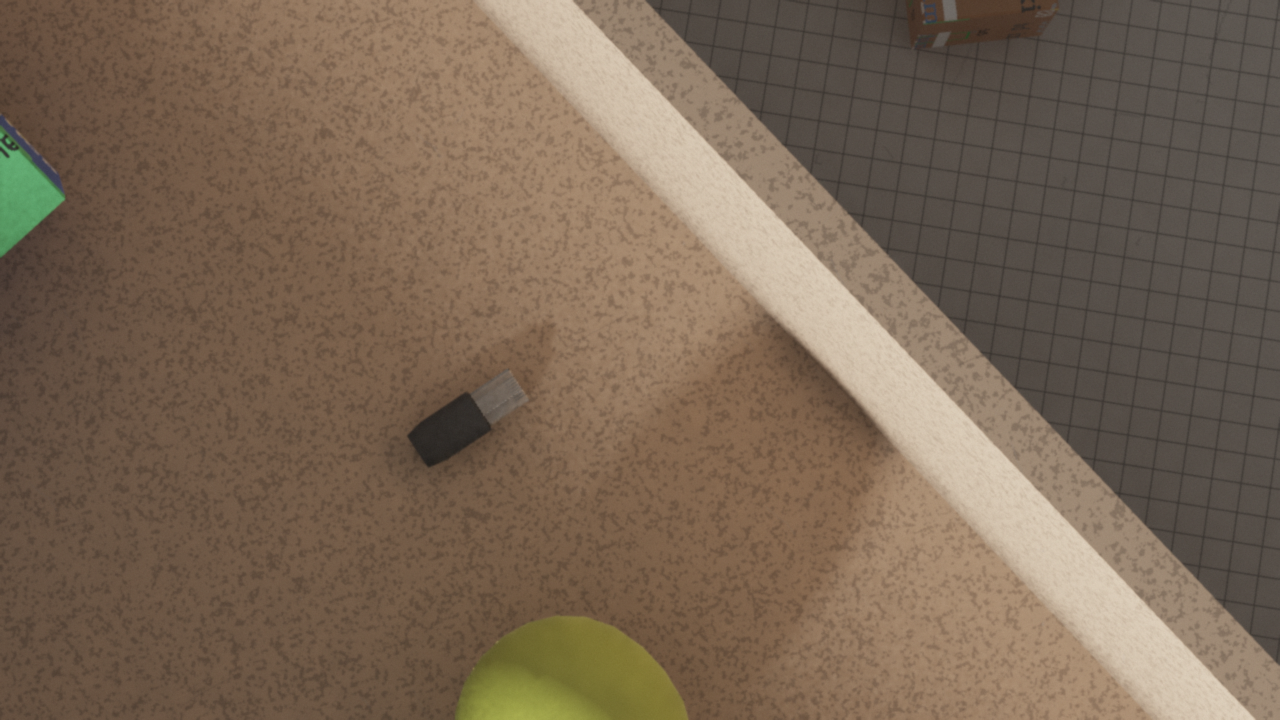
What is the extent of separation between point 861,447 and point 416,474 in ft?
0.469

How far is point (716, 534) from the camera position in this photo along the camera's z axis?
81.5 cm

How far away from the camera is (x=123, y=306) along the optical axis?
0.824 m

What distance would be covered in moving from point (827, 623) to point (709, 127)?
0.214 meters

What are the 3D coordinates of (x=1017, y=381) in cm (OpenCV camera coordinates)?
(12.2, 0.7, 82.3)

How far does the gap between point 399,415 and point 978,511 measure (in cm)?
18.8

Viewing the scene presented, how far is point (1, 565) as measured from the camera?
0.816 metres

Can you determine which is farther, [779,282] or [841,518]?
[841,518]

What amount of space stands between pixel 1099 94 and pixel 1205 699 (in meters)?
0.230

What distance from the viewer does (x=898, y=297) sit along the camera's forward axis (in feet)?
2.147

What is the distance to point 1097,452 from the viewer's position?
32.29 inches

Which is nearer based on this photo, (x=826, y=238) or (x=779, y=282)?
(x=826, y=238)

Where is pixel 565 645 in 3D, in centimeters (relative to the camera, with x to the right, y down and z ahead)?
(-2.2, 8.4, 75.3)

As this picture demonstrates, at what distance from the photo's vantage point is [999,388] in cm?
65.2

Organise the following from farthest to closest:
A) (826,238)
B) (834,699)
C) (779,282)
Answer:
(834,699) → (779,282) → (826,238)

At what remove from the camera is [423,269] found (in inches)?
32.46

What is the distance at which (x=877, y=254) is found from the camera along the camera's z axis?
2.151 ft
